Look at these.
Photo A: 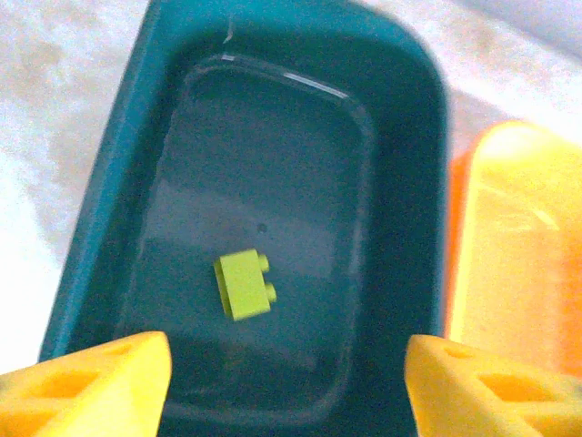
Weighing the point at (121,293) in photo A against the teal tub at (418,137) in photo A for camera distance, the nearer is the point at (121,293) in photo A.
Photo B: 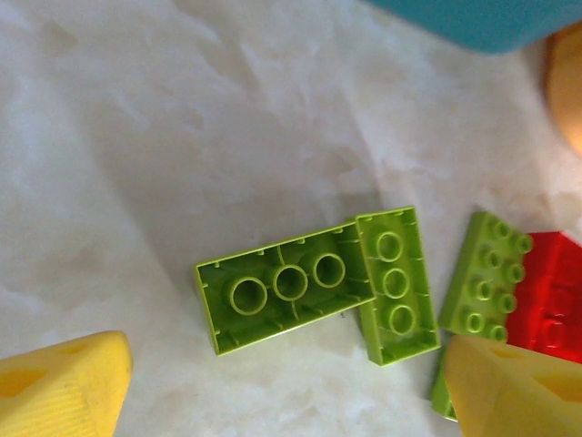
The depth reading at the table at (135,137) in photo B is 13.6 centimeters.
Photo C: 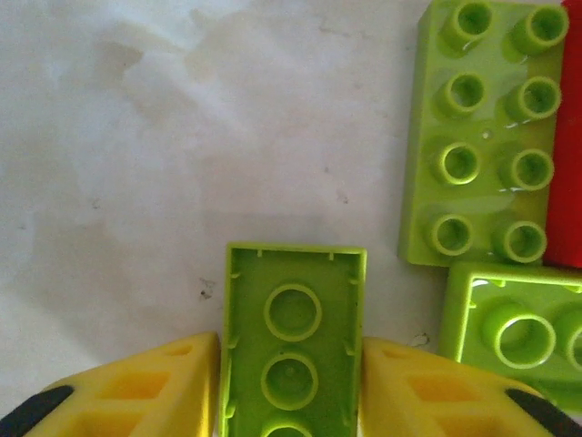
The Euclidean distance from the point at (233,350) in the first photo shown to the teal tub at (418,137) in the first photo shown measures 16.4 centimeters.
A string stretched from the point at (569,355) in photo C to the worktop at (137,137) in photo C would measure 11.6 centimeters.
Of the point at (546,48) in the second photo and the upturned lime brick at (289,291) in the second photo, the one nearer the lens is the upturned lime brick at (289,291) in the second photo.
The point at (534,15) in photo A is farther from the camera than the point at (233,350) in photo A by 14.3 centimeters.
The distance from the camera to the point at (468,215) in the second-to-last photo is 18.7 centimeters.
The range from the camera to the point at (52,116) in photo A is 19.9 centimeters.
